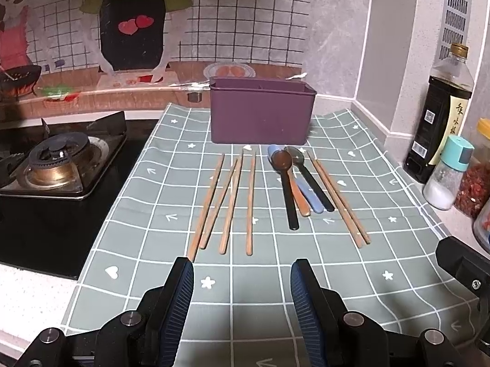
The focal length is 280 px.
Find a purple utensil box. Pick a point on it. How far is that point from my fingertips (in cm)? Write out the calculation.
Where the fingertips would meet: at (240, 264), depth ≈ 13.1 cm
Purple utensil box: at (262, 117), depth ≈ 48.4 cm
Ahead = object depth - fingertip depth = 48.4 - 13.1 = 35.3 cm
Right of the fingertips ≈ 3.9 cm
Down from the fingertips ≈ -16.5 cm
Distance = √(ahead² + right² + down²) = √(35.3² + 3.9² + (-16.5)²) = 39.2 cm
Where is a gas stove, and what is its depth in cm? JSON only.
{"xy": [56, 166], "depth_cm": 37.1}
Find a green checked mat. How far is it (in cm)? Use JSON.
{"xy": [239, 293], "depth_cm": 26.0}
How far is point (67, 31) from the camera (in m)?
0.51
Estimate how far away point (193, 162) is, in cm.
45.5
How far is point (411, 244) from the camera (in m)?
0.32
